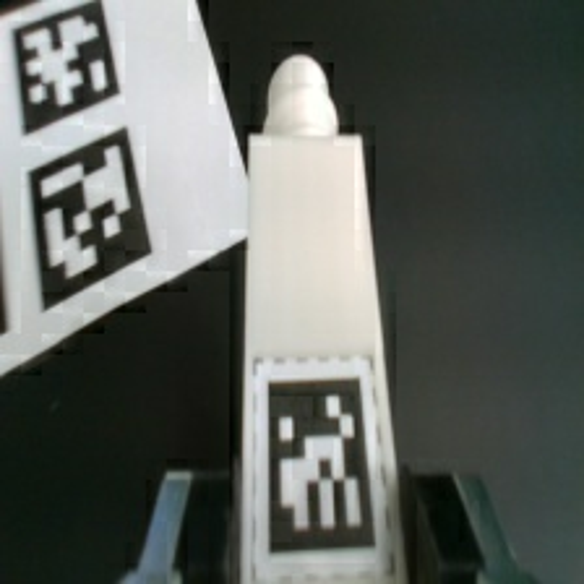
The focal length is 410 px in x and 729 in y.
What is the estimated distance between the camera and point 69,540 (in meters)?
0.153

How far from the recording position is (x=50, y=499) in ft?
0.516

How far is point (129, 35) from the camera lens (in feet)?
0.778

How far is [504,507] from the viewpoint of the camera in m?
0.168

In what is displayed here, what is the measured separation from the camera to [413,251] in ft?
0.669

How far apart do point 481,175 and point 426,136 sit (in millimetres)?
31

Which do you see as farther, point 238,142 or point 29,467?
point 238,142

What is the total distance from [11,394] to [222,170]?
0.107 metres

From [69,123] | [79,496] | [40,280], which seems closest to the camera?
[79,496]

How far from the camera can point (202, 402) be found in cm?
17.3

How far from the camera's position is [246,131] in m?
0.221

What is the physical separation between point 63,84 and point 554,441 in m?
0.259

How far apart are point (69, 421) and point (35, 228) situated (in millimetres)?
61

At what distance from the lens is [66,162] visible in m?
0.206

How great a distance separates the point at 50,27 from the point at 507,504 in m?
0.270

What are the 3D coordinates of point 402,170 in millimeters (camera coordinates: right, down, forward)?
(57, -35, 220)

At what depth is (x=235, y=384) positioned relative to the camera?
176 mm

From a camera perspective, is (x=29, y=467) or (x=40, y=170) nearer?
(x=29, y=467)

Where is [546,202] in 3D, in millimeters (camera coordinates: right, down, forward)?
(133, -26, 220)

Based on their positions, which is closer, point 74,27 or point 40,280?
point 40,280

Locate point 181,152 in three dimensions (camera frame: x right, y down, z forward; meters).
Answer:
(-0.060, -0.039, 0.214)

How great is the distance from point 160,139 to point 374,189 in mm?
112

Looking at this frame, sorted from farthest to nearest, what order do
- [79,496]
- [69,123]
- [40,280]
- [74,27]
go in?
1. [74,27]
2. [69,123]
3. [40,280]
4. [79,496]
